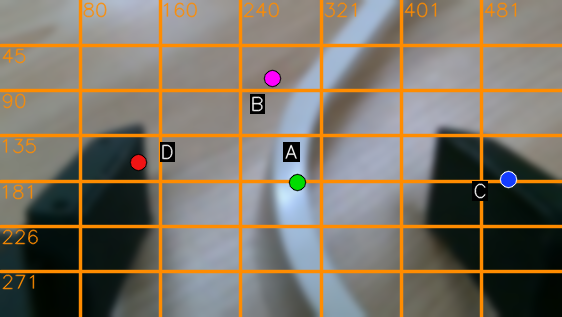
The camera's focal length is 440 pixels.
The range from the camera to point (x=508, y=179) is 7.4 cm.
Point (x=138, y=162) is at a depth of 8.6 cm.
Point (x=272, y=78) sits 12.5 cm from the camera.
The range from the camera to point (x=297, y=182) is 7.7 cm.
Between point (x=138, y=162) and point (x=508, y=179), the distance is 6.6 cm.
